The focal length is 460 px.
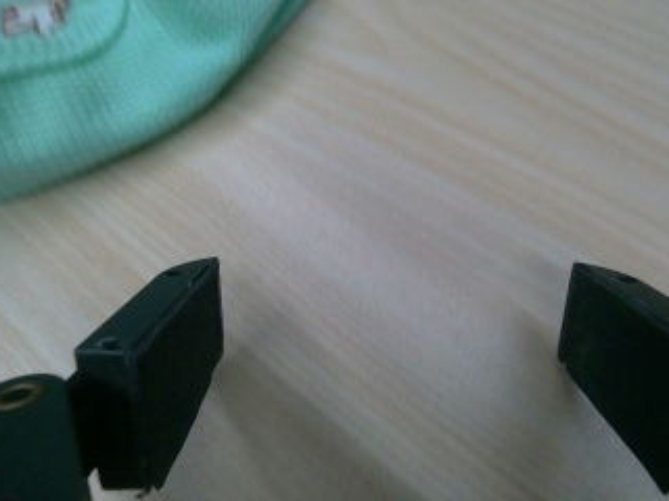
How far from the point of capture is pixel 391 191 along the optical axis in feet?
0.414

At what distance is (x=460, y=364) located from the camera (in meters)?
0.104

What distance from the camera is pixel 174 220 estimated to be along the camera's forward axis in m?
0.124

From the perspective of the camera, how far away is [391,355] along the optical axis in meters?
0.106

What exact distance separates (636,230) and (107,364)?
126mm

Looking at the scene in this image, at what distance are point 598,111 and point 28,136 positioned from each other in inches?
6.42

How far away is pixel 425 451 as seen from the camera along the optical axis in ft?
0.316

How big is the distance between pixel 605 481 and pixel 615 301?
4.4 cm

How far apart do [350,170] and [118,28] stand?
78 mm

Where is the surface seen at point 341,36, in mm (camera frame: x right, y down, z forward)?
(3, -73, 154)

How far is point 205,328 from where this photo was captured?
0.269ft

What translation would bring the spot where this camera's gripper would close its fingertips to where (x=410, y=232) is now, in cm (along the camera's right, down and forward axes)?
(0.8, -1.1, 0.8)

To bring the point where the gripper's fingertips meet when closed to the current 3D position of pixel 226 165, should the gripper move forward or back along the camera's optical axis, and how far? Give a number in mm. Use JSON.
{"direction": "forward", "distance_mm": 19}

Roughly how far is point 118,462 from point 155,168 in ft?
0.297

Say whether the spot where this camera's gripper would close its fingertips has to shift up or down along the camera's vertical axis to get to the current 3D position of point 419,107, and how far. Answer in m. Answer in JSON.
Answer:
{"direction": "up", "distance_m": 0.051}

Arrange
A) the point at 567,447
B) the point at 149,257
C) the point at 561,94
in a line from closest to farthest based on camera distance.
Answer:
the point at 567,447, the point at 149,257, the point at 561,94

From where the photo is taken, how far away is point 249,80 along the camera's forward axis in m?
0.147

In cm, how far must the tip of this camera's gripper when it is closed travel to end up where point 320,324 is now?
1.9

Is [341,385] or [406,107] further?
[406,107]

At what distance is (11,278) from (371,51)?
0.125m

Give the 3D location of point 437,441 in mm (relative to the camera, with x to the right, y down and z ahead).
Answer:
(22, 41, 97)

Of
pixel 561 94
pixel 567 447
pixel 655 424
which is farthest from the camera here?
pixel 561 94

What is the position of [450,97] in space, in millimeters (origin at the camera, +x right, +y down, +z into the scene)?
(36, -48, 141)

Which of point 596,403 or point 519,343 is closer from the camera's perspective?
point 596,403

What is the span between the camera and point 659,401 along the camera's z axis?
2.62 inches

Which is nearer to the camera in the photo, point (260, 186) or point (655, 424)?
point (655, 424)

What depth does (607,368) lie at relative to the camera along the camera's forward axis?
0.253 ft
